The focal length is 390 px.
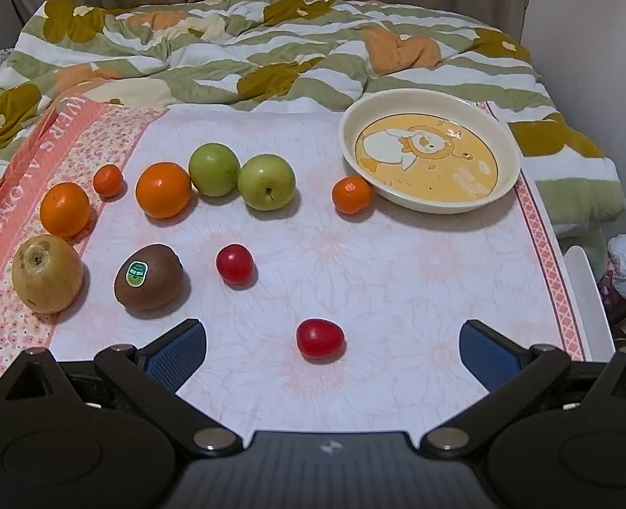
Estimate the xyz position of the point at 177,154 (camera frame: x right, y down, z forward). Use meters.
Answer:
(-0.160, -0.115, 0.441)

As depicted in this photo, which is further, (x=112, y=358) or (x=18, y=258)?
(x=18, y=258)

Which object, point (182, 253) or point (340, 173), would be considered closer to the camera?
point (182, 253)

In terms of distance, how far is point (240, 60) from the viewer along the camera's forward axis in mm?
892

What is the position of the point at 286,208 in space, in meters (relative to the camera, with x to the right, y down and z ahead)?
(-0.026, -0.044, 0.387)

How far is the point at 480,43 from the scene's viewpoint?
3.185 ft

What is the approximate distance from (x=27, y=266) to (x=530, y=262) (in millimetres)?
458

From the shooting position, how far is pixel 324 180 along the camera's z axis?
40.8cm

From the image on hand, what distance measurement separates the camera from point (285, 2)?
1.133m

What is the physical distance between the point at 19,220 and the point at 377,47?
856 mm

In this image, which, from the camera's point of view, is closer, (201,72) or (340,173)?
(340,173)

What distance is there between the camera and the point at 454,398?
274 millimetres

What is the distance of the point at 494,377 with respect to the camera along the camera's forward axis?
0.105 meters

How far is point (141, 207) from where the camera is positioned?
1.210 feet

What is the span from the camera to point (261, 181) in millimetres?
354

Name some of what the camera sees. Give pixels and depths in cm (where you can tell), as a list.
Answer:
- rumpled duvet (218, 45)
- red tomato (320, 339): 28.5 cm
- bare cloth (404, 275): 34.1 cm
- bowl (431, 157): 42.0 cm

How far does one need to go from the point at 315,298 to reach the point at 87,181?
12.39 inches

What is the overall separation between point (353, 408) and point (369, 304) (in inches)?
3.53
